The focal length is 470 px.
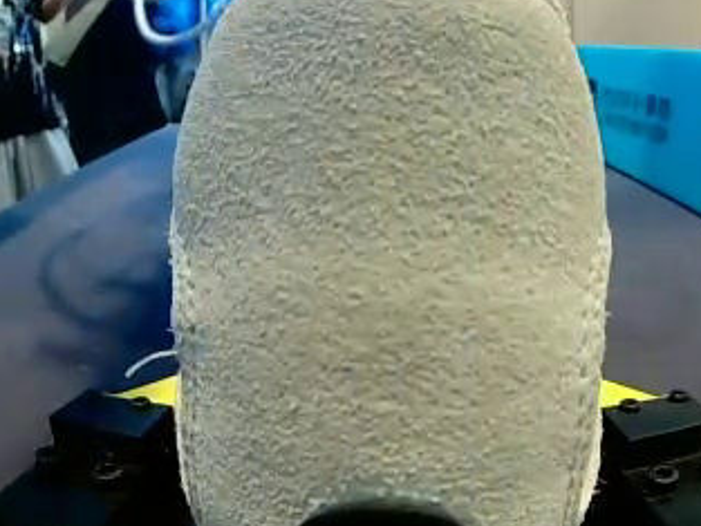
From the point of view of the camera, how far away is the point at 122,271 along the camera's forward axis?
0.860ft

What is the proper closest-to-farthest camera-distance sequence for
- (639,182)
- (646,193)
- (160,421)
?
(160,421) → (646,193) → (639,182)

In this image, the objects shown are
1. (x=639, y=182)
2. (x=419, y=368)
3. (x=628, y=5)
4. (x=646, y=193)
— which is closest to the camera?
(x=419, y=368)

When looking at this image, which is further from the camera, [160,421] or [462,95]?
[160,421]

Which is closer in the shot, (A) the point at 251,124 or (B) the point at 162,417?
(A) the point at 251,124

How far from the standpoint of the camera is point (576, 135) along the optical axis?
62 mm

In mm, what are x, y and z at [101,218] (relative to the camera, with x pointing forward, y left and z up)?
(347, 204, 30)

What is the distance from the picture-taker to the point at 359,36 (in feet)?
0.193

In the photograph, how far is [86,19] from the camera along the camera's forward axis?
1.446 meters

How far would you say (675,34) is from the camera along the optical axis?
1621mm

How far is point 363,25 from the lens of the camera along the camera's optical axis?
0.059m

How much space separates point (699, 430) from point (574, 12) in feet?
6.915

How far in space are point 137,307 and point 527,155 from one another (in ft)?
0.711

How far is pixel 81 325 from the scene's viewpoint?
8.17 inches

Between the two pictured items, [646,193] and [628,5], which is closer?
[646,193]

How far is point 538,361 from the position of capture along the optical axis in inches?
2.32

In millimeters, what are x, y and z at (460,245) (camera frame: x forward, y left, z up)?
(59, -14, 2)

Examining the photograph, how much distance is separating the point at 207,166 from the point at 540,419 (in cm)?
5.9

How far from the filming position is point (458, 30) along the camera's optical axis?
58 millimetres

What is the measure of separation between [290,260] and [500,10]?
4.6cm

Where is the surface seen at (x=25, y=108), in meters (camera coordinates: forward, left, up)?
(0.925, 0.819, 0.345)

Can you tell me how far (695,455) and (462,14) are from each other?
88 millimetres

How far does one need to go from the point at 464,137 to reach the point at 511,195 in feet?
0.033
